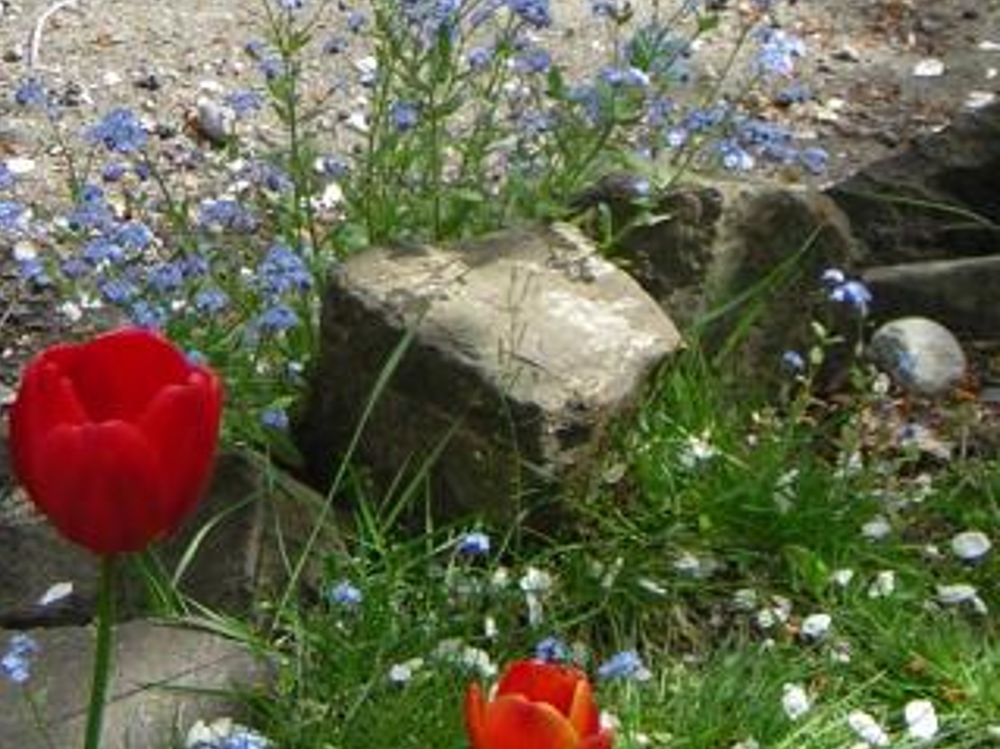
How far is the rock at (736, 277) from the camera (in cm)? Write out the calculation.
Endpoints: (585, 228), (848, 228)
Physical size ≈ 15.1 cm
Apparent size = 848 - 585 = 263 px
Focal length ≈ 4290 px
Depth = focal length × physical size / apparent size = 4290 × 15.1 / 263 = 246.3 cm
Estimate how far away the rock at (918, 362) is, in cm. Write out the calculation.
Endpoints: (870, 357), (967, 358)
Physical size ≈ 5.0 cm
Apparent size = √((967 - 870)² + (358 - 357)²) = 97 px
Depth = focal length × physical size / apparent size = 4290 × 5.0 / 97 = 221.1 cm
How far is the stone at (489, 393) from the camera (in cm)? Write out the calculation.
Endpoints: (314, 348), (679, 348)
Physical size ≈ 18.5 cm
Apparent size = 679 - 314 = 365 px
Depth = focal length × physical size / apparent size = 4290 × 18.5 / 365 = 217.4 cm
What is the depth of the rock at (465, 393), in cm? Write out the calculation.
Endpoints: (314, 348), (679, 348)
Physical size ≈ 18.5 cm
Apparent size = 679 - 314 = 365 px
Depth = focal length × physical size / apparent size = 4290 × 18.5 / 365 = 217.4 cm
